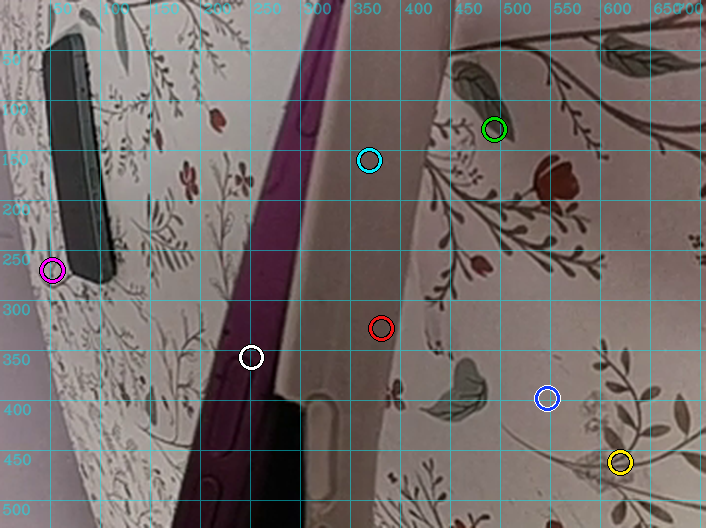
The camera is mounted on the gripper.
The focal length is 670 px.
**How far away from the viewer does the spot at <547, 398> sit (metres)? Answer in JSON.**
{"answer_m": 0.153}

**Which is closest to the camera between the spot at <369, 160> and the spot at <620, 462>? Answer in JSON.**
{"answer": "spot at <369, 160>"}

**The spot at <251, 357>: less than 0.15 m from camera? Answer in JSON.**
{"answer": true}

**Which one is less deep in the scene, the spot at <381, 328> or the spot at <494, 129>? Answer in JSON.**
{"answer": "spot at <381, 328>"}

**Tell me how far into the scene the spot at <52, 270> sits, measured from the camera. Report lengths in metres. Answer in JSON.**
{"answer_m": 0.505}

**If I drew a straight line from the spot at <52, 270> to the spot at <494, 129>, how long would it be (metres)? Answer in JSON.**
{"answer_m": 0.452}

